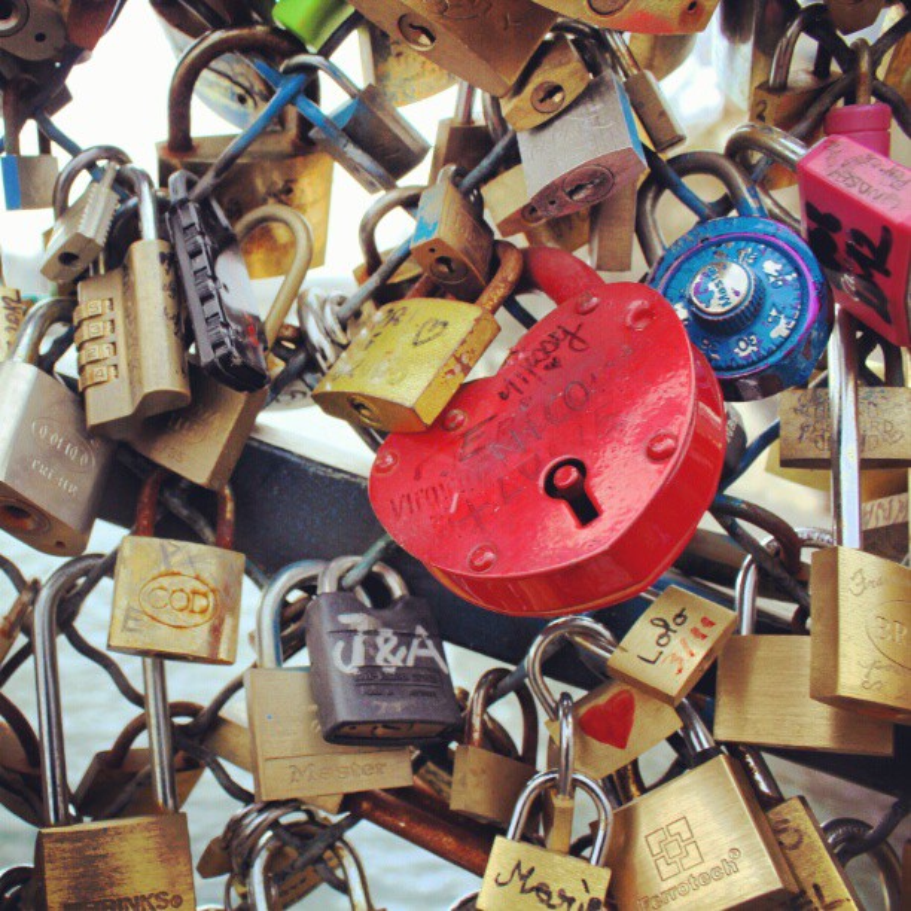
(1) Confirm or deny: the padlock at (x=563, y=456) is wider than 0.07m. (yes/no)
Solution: yes
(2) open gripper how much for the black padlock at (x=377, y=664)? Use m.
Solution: 0.041m
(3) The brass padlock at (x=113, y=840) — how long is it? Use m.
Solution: 0.095m
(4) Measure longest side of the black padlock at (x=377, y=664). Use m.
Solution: 0.058m
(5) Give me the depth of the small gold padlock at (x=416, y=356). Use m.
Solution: 0.504m
